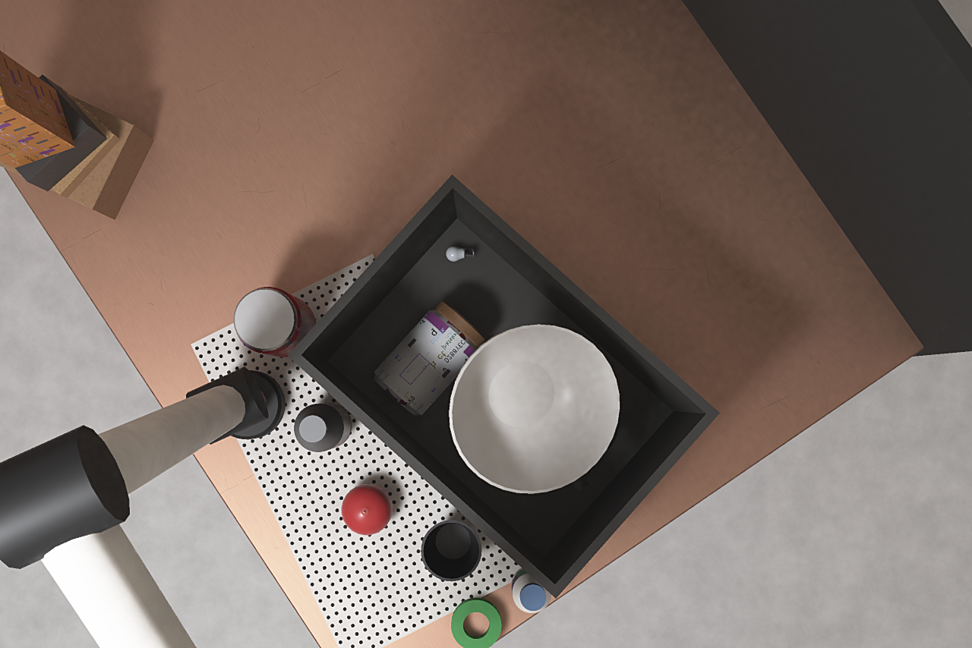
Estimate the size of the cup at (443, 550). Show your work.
Physical size ≈ 7.2 cm
Edges: (421, 550), (481, 550)
Size in pixels = 481 − 421 = 60 px
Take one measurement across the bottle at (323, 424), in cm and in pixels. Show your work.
Physical size ≈ 5.4 cm
Edges: (323, 403), (323, 451)
Size in pixels = 451 − 403 = 48 px
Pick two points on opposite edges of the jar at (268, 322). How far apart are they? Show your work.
Physical size ≈ 7.5 cm
Edges: (248, 347), (291, 295)
Size in pixels = √((291 − 248)² + (347 − 295)²) = 67 px
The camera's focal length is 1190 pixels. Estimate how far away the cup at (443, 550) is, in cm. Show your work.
Depth = focal length × physical size ÷ size in pixels = 1190 × 7.2 ÷ 60 = 142.8 cm
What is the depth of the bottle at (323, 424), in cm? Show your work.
Depth = focal length × physical size ÷ size in pixels = 1190 × 5.4 ÷ 48 = 133.9 cm
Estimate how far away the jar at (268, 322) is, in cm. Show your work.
Depth = focal length × physical size ÷ size in pixels = 1190 × 7.5 ÷ 67 = 133.2 cm
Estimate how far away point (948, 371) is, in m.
2.225
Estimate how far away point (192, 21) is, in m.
1.506
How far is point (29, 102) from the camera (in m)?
1.202
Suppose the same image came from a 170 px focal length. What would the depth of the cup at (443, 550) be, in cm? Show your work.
Depth = focal length × physical size ÷ size in pixels = 170 × 7.2 ÷ 60 = 20.4 cm
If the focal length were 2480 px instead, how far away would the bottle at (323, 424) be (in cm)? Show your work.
Depth = focal length × physical size ÷ size in pixels = 2480 × 5.4 ÷ 48 = 279.0 cm
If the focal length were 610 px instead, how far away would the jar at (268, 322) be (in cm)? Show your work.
Depth = focal length × physical size ÷ size in pixels = 610 × 7.5 ÷ 67 = 68.3 cm
